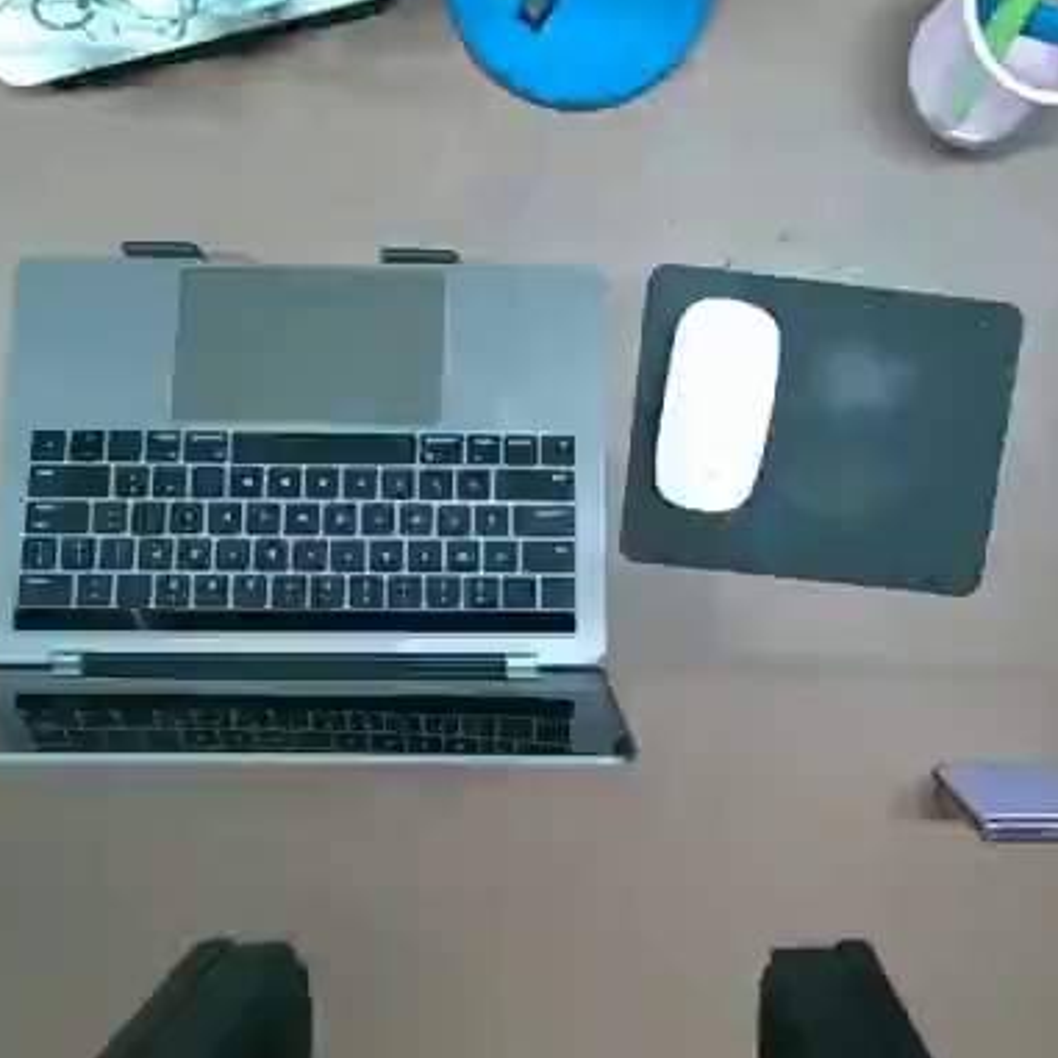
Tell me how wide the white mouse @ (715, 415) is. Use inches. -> Best guess: 2.2 inches.
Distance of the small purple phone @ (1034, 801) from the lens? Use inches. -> The depth is 22.5 inches.
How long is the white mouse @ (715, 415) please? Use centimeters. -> My estimate is 11.1 centimeters.
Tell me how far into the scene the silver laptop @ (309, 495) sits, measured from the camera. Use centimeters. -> That's 53.7 centimeters.
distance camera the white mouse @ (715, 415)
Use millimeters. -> Approximately 573 millimeters.
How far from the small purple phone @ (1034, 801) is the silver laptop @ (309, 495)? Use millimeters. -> approx 410 millimeters
